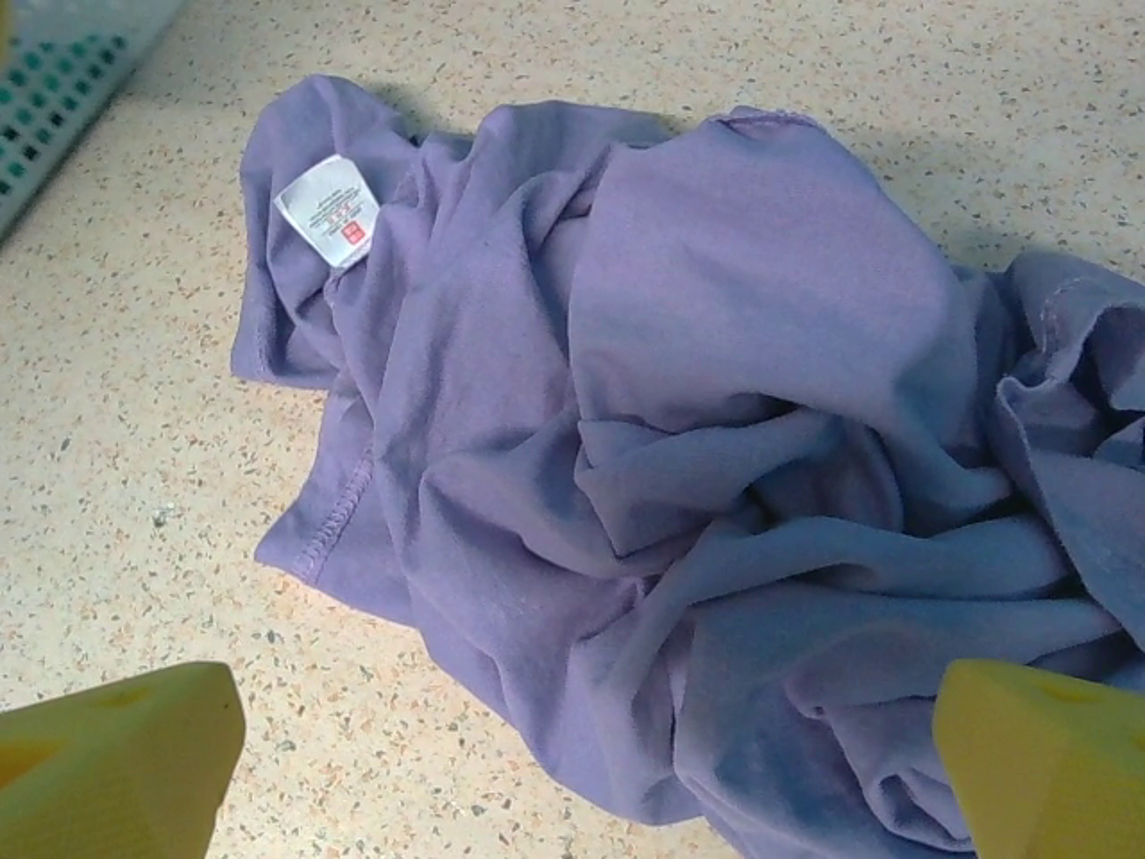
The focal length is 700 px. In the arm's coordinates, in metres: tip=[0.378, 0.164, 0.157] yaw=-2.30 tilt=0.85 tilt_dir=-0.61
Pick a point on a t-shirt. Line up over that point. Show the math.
T-shirt: at (716, 450)
Going straight down, the gripper lands at: (633, 707)
Offset right in the image ≈ 0.024 m
Offset up in the image ≈ 0.053 m
Image right, in the arm's axes = (cos(yaw), sin(yaw)) = (cos(-2.30), sin(-2.30)) = (-0.666, -0.746)
Image up, in the arm's axes = (-sin(yaw), cos(yaw)) = (0.746, -0.666)
Move = offset right × image right + offset up × image up = 0.024 × (-0.666, -0.746) + 0.053 × (0.746, -0.666) = (0.024, -0.053) m
Target = tip + move = (0.378, 0.164) + (0.024, -0.053) = (0.402, 0.111) m
Distance to move = √(0.024² + (-0.053)²) = 0.058 m
Lined up before moving (within 0.02 m)? 0.058 ≥ 0.02, so no
